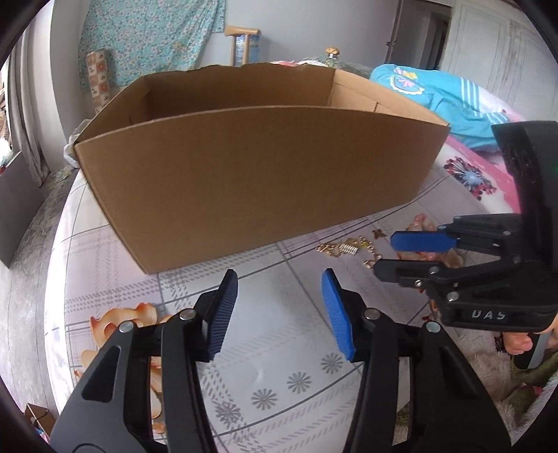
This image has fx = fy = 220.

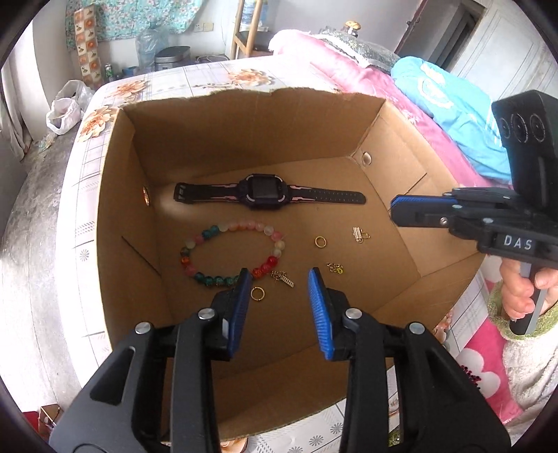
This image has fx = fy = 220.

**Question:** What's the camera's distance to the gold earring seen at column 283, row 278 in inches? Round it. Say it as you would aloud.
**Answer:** Eight inches

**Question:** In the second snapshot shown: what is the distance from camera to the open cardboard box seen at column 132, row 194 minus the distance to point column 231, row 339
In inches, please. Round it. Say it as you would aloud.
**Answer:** Three inches

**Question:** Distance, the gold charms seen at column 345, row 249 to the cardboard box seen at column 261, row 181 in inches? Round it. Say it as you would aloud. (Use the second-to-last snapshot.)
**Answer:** Four inches

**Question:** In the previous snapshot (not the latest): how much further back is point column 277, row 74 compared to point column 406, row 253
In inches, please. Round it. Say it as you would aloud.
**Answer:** Three inches

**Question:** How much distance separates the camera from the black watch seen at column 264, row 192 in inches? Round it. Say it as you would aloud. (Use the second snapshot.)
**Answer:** Nine inches

